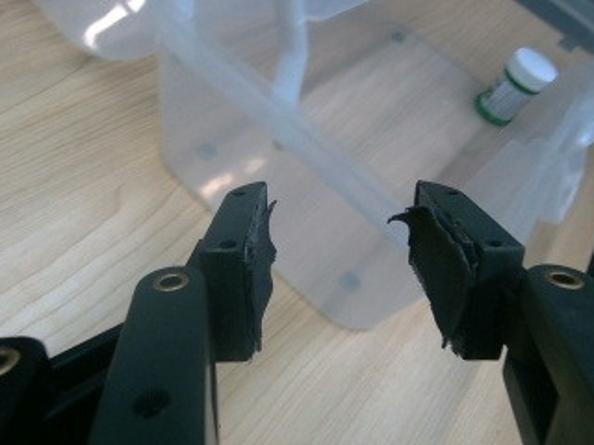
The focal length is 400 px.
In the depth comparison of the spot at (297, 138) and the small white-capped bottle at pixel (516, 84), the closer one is the spot at (297, 138).
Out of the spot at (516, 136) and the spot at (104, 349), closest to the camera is the spot at (104, 349).
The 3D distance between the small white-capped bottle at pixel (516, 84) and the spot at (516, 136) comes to 2.0 inches.
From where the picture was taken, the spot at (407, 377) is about 8.5 inches away.
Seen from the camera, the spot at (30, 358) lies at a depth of 2.4 inches.
